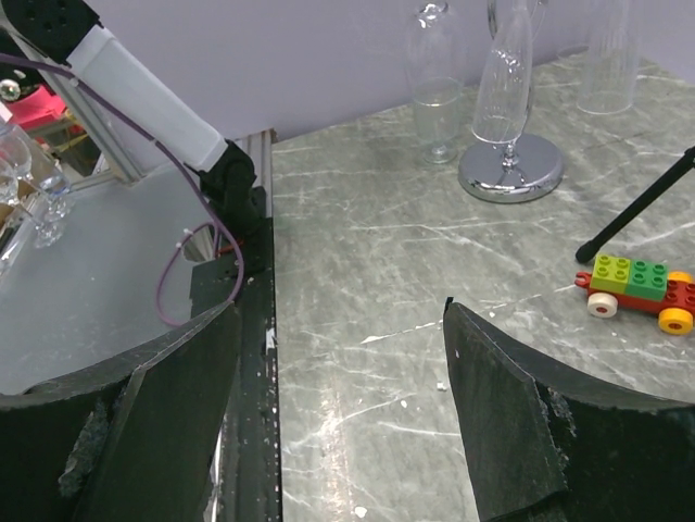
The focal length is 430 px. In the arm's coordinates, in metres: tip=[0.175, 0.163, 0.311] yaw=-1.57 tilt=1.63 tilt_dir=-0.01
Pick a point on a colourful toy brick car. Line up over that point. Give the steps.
Colourful toy brick car: pixel (628, 283)
Going straight down, the gripper lands at: (423, 517)
Error right in the picture ≈ 0.223 m
Error up in the picture ≈ 0.182 m
Picture right, in the arm's axes = (cos(yaw), sin(yaw)) = (cos(-1.57), sin(-1.57)) = (0.001, -1.000)
Picture up, in the arm's axes = (-sin(yaw), cos(yaw)) = (1.000, 0.001)
Move = error right * picture right + error up * picture up = 0.223 * (0.001, -1.000) + 0.182 * (1.000, 0.001) = (0.182, -0.223) m
New position = tip + move = (0.175, 0.163) + (0.182, -0.223) = (0.357, -0.060) m
Length of the move = sqrt(0.182^2 + (-0.223)^2) = 0.288 m
Lined up to begin with (within 0.02 m)? 0.288 >= 0.02, so no
